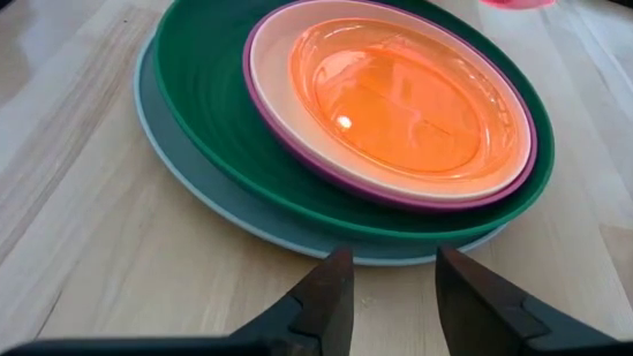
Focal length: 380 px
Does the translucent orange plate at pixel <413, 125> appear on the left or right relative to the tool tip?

Right

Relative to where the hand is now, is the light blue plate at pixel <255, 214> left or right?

Left

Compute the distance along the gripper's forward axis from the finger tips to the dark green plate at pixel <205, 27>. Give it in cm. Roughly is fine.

16 centimetres

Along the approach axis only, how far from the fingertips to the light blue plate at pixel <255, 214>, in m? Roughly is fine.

0.06 metres

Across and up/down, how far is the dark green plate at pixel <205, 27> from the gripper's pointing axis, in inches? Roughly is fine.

Left by 4 inches and up by 3 inches

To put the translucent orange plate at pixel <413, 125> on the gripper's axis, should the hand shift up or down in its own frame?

Up

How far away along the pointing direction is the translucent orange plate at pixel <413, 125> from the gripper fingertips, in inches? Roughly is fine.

5 inches

